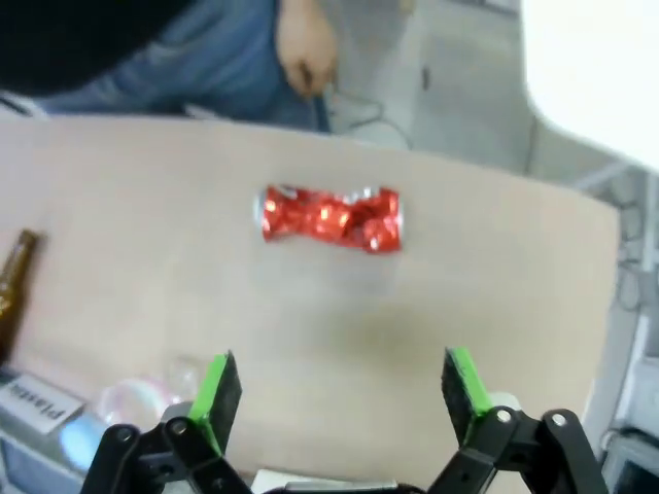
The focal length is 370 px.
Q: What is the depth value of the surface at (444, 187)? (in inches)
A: about 13.3in
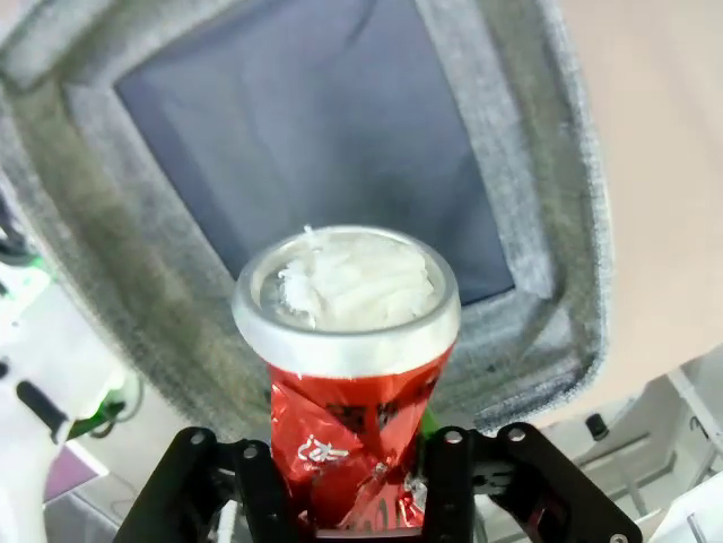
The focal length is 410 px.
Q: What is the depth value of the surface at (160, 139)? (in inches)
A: about 7.7in
